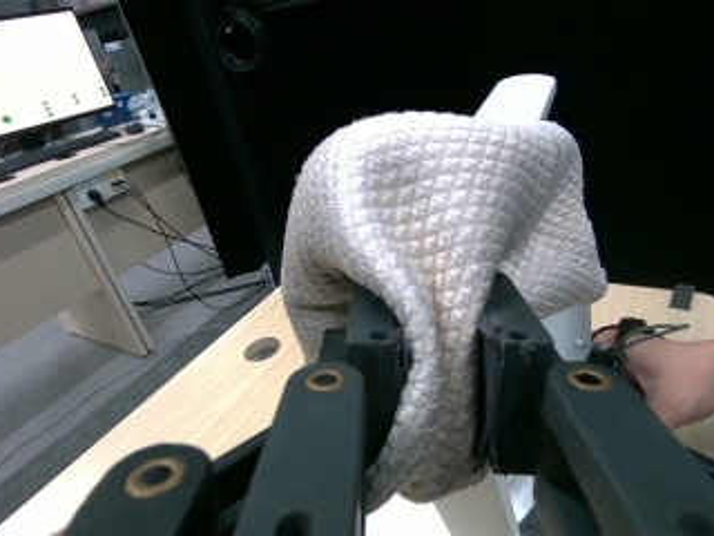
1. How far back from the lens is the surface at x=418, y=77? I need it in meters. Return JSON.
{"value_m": 1.29}
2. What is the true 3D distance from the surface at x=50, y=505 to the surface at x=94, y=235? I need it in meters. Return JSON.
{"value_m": 1.33}
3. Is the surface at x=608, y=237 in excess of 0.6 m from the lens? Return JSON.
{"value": true}
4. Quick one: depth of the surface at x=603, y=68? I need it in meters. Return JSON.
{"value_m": 1.06}
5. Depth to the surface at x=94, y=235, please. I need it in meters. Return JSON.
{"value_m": 1.65}
